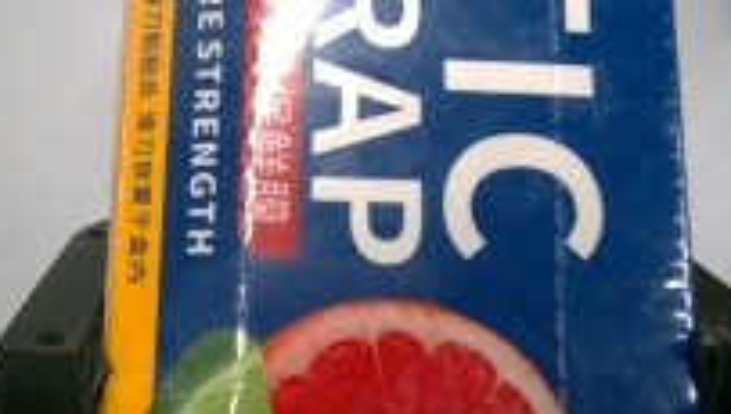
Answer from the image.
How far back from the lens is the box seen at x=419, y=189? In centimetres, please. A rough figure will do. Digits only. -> 7
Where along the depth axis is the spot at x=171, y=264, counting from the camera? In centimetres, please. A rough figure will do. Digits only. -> 7
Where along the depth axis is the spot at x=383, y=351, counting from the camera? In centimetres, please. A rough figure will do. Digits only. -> 7
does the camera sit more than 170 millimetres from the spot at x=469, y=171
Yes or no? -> No.
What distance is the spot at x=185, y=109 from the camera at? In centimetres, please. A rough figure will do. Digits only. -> 7
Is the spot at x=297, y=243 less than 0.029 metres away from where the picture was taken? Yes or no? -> No.
